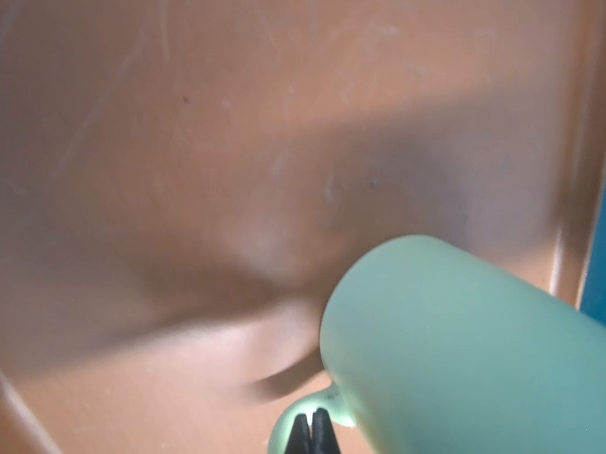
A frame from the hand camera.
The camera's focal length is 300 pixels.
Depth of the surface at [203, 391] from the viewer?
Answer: Roughly 0.121 meters.
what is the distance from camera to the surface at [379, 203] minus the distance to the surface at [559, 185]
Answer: Roughly -0.030 meters.
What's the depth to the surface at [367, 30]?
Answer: Roughly 0.103 meters.
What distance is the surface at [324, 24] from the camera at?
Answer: Roughly 0.098 meters.
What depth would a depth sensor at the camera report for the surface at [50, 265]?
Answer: Roughly 0.093 meters.
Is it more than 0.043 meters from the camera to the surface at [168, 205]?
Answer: Yep.
